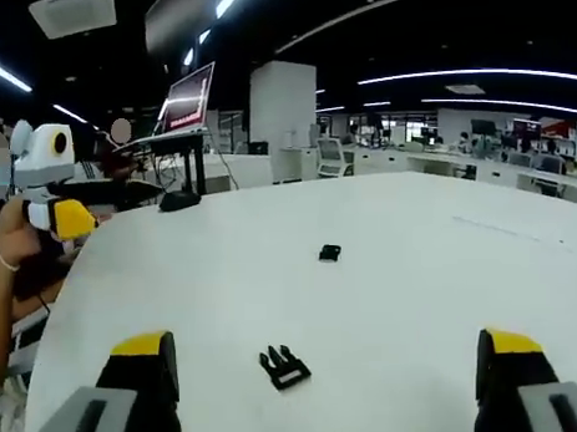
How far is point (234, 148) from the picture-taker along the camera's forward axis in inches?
217.53

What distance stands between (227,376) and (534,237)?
0.499 m

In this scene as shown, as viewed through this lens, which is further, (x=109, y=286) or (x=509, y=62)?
(x=509, y=62)

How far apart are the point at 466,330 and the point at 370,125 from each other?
560.8 cm

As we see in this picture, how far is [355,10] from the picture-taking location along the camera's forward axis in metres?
2.594

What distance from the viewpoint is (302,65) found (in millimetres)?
4794

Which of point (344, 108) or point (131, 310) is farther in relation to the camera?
point (344, 108)

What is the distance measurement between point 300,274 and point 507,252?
0.293m

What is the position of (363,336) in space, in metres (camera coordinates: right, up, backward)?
(0.049, -0.084, -0.161)

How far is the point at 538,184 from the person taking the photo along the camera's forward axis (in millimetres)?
1837

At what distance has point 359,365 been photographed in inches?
5.35

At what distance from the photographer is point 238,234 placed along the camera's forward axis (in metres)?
0.383

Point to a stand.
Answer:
(191,164)

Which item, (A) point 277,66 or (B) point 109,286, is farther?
(A) point 277,66

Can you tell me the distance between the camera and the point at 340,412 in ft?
0.339

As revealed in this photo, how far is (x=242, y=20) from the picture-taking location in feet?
10.052

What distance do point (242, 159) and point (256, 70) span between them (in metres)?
3.877

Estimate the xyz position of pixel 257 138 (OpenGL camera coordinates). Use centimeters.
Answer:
(-67.3, 159.1, -524.3)
